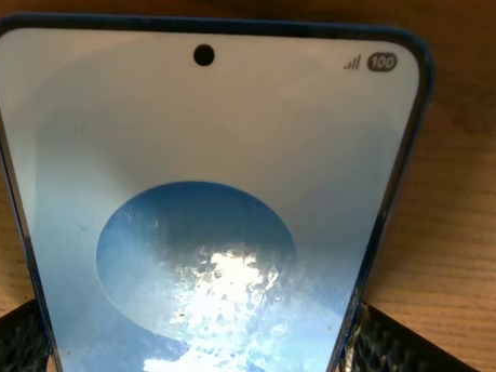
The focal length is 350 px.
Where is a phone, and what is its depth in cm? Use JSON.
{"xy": [206, 135], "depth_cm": 6.4}
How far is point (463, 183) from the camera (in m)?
0.075
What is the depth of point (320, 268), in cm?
7.7
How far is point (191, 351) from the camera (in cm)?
8.9
